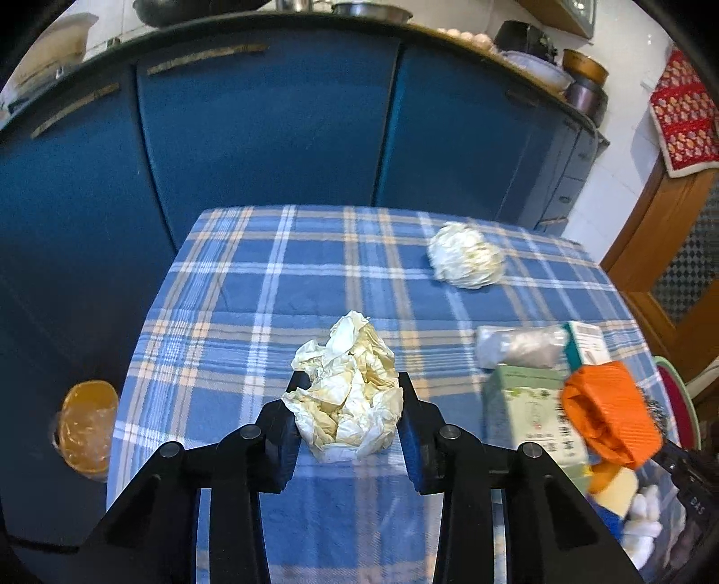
Which one is deeper in the image, the spot at pixel column 576, row 221 or the spot at pixel column 512, row 97?
Answer: spot at pixel column 576, row 221
What is the distance between the camera and the green carton at column 530, row 413 in inches? Number only. Not visible? Then just say "NOT_FOUND".
Answer: 5.0
How distant is the spot at pixel column 311, row 475 from the spot at pixel column 260, row 126 in inches? Number only.
Answer: 15.5
